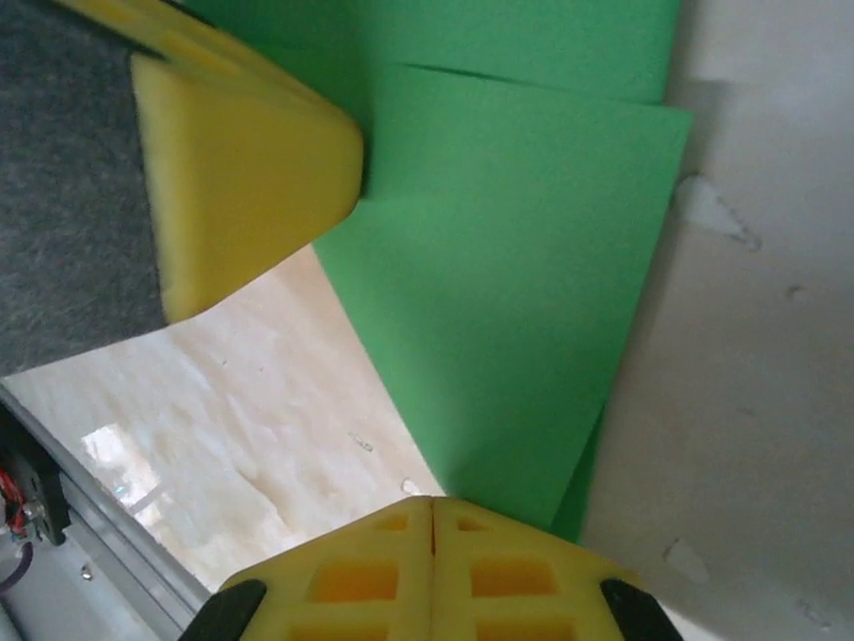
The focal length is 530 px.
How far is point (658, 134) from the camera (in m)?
0.06
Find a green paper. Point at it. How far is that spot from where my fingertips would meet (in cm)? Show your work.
Where the fingertips would meet: pixel (430, 524), depth ≈ 9.3 cm
Green paper: pixel (487, 261), depth ≈ 8.4 cm
Forward = object depth - fingertip depth = 8.4 - 9.3 = -0.9 cm
Right of the fingertips ≈ 0.9 cm
Down from the fingertips ≈ -4.6 cm
Total distance = √(forward² + right² + down²) = √((-0.9)² + 0.9² + (-4.6)²) = 4.8 cm
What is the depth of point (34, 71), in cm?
5.5
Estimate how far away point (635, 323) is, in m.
0.07
